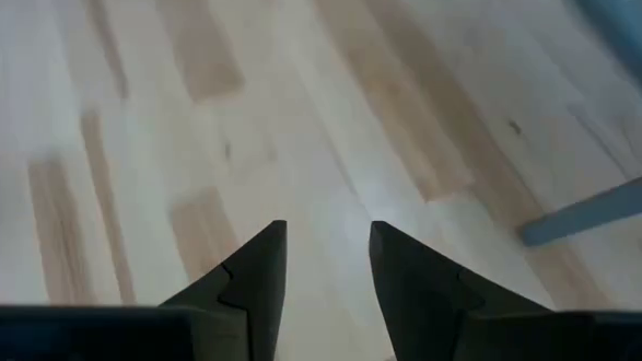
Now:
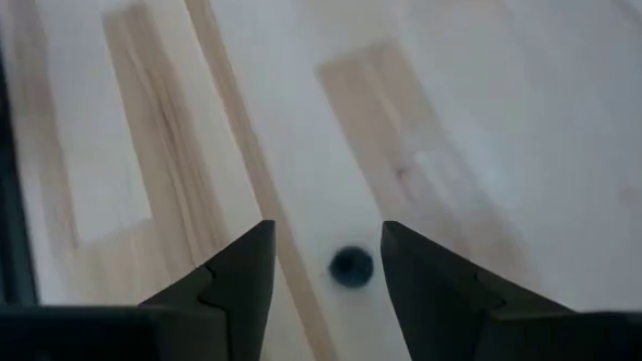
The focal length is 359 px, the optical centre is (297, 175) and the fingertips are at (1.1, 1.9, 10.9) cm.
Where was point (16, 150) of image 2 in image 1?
out of view
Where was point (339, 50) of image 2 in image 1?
[182, 193]
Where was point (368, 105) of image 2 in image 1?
[195, 234]
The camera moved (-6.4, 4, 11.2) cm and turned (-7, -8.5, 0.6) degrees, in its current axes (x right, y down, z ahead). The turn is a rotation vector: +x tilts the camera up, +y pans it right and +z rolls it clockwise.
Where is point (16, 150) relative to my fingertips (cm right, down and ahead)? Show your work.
Same point in image 1: out of view, so can't triangulate
Depth by eye ≈ 16.9 cm
Right of the camera ≈ -13.4 cm
Down from the camera ≈ -1.2 cm
From the fingertips = (right, down, depth) − fingertips = (-13.4, -1.2, 16.9) − (1.1, 1.9, 10.9) = (-14.5, -3.1, 6.0) cm
If I closed now, would that point be between the fingertips? no
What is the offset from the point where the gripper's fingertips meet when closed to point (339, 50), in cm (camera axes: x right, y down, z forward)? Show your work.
Same point in image 1: (182, 193)
Lens distortion: small
With the camera's turn undone = (182, 193) rotated by (7, 8.5, -0.6) degrees = (238, 150)
Disparity in x = 238 − 339 = -101 px
Pixels from centre = 238 − 297 = -59 px
Depth = (focal length × move right − pixels from centre × move ahead) / disparity = (359 × (-6.4) − (-59) × 11.2) / (-101) = (-2297.6 − (-660.8)) / (-101) = -1636.8 / (-101) = 16.2 cm
Right of the camera = (x − centre x) × depth / focal length = (339 − 297) × 16.2 / 359 = 1.9 cm
Down from the camera = (y − centre y) × depth / focal length = (50 − 175) × 16.2 / 359 = -5.6 cm
From the fingertips = (right, down, depth) − fingertips = (1.9, -5.6, 16.2) − (1.1, 1.9, 10.9) = (0.8, -7.5, 5.3) cm
If I closed now, would that point be between the fingertips? no
